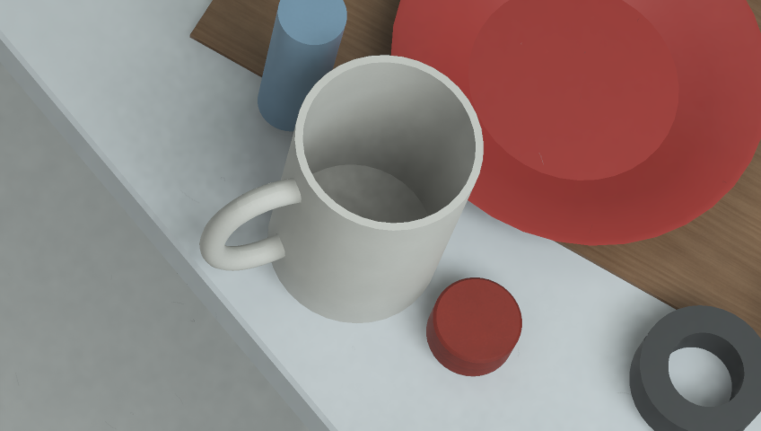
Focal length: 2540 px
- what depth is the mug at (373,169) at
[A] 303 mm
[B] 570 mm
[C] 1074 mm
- C
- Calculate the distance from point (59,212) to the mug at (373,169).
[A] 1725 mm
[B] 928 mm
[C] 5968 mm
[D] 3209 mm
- B
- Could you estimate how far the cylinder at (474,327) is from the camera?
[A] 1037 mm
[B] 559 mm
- A
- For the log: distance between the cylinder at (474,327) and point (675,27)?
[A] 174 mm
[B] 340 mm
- A
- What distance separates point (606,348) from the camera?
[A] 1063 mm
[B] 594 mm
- A
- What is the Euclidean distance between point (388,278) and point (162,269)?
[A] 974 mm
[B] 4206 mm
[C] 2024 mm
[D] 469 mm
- A
